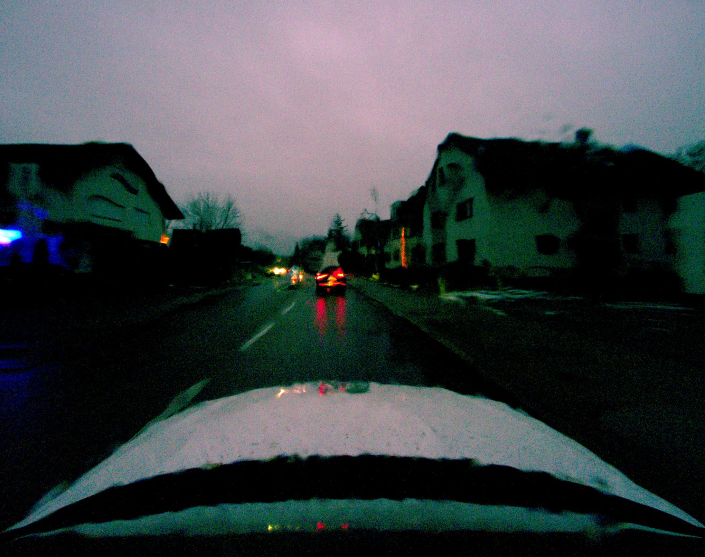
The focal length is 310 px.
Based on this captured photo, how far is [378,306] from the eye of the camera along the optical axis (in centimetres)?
1171

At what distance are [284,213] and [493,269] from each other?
14793 mm

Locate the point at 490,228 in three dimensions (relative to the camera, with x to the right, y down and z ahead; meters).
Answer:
(8.51, -3.04, 19.47)

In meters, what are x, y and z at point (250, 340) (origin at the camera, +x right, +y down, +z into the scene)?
(-2.16, 1.30, 6.65)

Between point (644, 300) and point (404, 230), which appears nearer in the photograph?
point (644, 300)

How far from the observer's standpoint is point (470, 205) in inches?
879

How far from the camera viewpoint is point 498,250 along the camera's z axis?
19.5 metres

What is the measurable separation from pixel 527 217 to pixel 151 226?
30323mm

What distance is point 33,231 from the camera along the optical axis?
12.6 metres

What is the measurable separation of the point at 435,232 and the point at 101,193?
25.7m

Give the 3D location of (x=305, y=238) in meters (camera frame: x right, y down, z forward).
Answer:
(-3.57, -3.04, 23.63)

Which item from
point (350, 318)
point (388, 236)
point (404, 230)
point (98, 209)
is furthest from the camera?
point (388, 236)

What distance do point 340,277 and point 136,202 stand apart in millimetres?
19810

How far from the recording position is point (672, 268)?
11.5 m

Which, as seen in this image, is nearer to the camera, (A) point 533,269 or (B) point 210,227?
(A) point 533,269

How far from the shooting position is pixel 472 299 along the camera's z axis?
12100 millimetres

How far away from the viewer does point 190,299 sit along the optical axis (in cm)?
1552

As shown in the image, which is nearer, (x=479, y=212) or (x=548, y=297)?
(x=548, y=297)

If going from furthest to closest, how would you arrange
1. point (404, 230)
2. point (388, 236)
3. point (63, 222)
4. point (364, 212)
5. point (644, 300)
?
point (388, 236)
point (404, 230)
point (364, 212)
point (63, 222)
point (644, 300)

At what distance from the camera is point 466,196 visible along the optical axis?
72.2 feet

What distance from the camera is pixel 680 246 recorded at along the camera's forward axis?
37.3 ft

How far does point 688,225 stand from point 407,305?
10.0 meters

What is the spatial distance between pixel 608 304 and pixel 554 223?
11530 millimetres
